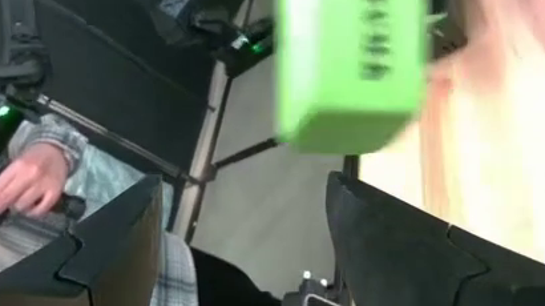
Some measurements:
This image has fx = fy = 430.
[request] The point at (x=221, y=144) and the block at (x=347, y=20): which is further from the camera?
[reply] point at (x=221, y=144)
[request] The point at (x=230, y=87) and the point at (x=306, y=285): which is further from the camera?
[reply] point at (x=230, y=87)
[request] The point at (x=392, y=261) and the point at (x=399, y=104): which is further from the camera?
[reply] point at (x=392, y=261)
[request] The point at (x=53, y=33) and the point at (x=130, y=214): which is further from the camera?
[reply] point at (x=53, y=33)
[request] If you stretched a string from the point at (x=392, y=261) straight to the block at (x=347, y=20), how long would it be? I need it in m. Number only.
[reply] 0.047
